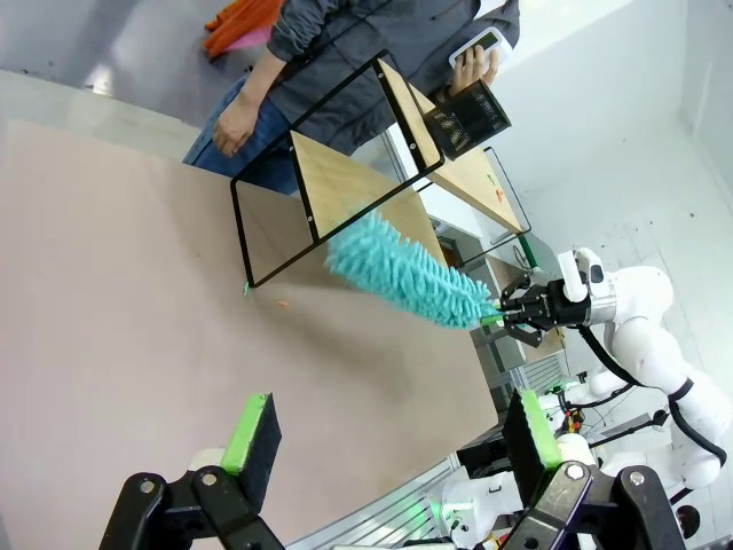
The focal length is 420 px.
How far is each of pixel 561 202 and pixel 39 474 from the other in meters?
3.80

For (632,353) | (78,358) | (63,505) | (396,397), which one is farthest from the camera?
(396,397)

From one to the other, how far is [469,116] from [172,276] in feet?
1.52

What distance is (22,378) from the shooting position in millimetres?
317

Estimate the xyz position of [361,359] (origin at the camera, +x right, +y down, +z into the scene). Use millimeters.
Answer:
(-10, 148, 780)

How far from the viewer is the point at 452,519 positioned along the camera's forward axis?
937 mm

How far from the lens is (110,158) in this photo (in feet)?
1.68

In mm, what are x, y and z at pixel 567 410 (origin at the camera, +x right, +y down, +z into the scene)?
(1038, 670, 1905)

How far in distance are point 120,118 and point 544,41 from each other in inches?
81.82

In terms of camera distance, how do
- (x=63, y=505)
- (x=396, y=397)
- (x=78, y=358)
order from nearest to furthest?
(x=63, y=505) → (x=78, y=358) → (x=396, y=397)

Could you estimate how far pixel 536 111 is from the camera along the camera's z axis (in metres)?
2.37

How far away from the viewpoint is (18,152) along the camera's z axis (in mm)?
387

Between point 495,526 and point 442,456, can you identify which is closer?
point 442,456

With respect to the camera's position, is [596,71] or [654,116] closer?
[596,71]

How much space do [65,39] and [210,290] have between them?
1660 millimetres

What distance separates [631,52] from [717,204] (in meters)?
1.60

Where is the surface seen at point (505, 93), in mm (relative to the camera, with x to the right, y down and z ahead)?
(815, -1100, 2174)

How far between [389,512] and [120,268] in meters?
0.76

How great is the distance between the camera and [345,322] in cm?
79.0

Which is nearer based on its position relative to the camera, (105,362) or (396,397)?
(105,362)

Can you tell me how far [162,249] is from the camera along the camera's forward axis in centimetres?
53.3

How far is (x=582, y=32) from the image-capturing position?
175.3cm

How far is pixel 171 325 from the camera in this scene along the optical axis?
0.50m
